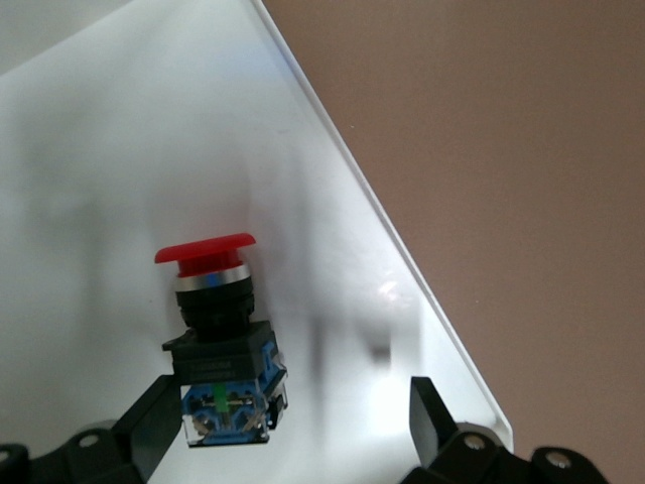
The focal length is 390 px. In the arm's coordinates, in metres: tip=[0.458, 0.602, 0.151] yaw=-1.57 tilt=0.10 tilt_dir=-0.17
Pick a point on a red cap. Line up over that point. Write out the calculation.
Red cap: pixel (207, 256)
Spot straight below the gripper: (300, 372)
Gap right in the picture: about -0.034 m
Gap up in the picture: about 0.055 m
Picture right, in the arm's axes = (cos(yaw), sin(yaw)) = (cos(-1.57), sin(-1.57)) = (0.001, -1.000)
Picture up, in the arm's axes = (-sin(yaw), cos(yaw)) = (1.000, 0.001)
Move = gap right * picture right + gap up * picture up = -0.034 * (0.001, -1.000) + 0.055 * (1.000, 0.001) = (0.055, 0.034) m
Target = tip + move = (0.458, 0.602) + (0.055, 0.034) = (0.513, 0.636) m
Distance to move = sqrt(0.055^2 + 0.034^2) = 0.065 m
Lined up before moving (within 0.02 m)? 0.065 >= 0.02, so no
